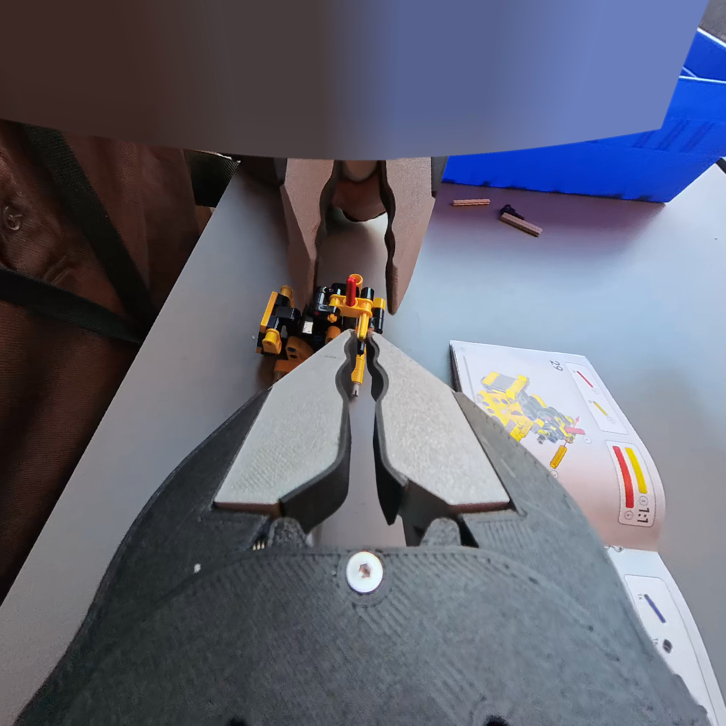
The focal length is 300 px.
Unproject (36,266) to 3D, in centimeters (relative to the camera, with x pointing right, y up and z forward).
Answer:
(-16.6, 4.9, 15.5)

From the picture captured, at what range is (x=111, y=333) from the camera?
0.622ft

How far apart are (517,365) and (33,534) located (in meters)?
0.283

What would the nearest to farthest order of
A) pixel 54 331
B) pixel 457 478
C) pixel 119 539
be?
pixel 457 478, pixel 119 539, pixel 54 331

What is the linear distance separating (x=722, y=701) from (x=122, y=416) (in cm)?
30.8

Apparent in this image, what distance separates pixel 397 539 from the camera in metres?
0.152

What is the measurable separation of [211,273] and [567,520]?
0.827 ft

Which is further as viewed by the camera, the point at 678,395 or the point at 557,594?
the point at 678,395

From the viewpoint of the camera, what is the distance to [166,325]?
0.204 metres

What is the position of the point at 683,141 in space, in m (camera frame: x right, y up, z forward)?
(0.290, 0.201, 0.276)

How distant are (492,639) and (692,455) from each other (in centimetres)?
23.7

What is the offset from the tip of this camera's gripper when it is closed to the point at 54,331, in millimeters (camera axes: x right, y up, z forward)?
(-167, 3, 12)

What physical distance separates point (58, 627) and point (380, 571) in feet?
0.544

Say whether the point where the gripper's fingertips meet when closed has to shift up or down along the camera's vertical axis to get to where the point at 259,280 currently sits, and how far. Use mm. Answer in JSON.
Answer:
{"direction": "up", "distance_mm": 49}

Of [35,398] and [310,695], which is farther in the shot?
[35,398]

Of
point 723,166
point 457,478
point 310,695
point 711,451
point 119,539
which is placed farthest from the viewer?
point 723,166

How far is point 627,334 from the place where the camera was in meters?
0.236

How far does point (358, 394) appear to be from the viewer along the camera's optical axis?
0.190 m

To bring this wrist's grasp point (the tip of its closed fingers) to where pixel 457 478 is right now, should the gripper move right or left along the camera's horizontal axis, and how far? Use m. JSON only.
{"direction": "right", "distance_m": 0.022}

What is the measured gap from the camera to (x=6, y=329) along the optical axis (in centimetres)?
14.5

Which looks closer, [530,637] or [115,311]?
[530,637]

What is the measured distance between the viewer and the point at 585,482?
15.7cm

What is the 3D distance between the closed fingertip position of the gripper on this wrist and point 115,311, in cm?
16.3

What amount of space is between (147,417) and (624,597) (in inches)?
8.10

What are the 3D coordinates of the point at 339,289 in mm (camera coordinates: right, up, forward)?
(-13, 40, 166)

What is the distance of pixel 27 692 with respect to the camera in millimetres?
116

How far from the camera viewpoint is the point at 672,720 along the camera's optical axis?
0.129 ft
